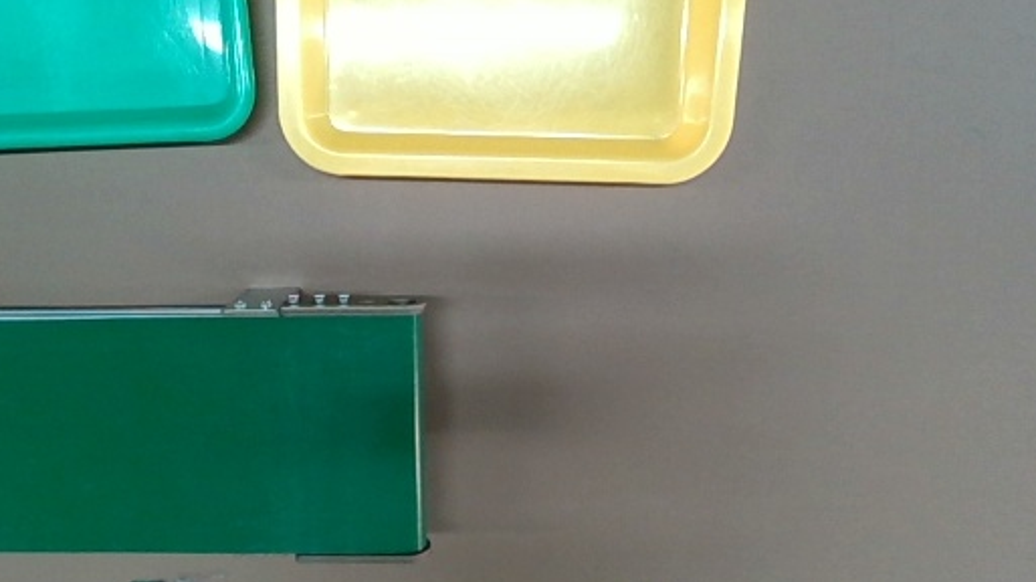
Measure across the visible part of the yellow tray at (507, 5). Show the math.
Actual size ~ 26.3 cm
Opposite edges: (279, 9), (742, 9)
Size in the image = 742 - 279 = 463 px
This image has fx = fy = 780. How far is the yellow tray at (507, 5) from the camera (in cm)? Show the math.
Distance from the camera = focal length * actual size / size in the image = 780 * 26.3 / 463 = 44.3 cm
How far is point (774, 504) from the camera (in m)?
0.539
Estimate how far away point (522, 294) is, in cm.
50.7
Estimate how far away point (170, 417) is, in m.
0.459
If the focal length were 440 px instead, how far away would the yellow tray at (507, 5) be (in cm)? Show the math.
Distance from the camera = focal length * actual size / size in the image = 440 * 26.3 / 463 = 25.0 cm
